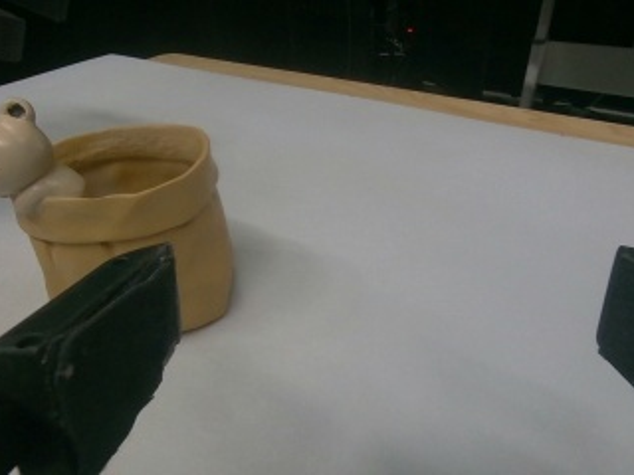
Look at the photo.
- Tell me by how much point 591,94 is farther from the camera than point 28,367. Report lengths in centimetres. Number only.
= 142.5
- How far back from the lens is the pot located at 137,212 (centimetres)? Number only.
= 15.9
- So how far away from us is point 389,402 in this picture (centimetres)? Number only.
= 16.6
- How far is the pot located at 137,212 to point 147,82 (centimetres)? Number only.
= 41.6
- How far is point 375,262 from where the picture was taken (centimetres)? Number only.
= 23.3
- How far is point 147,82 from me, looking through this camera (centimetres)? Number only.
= 51.3
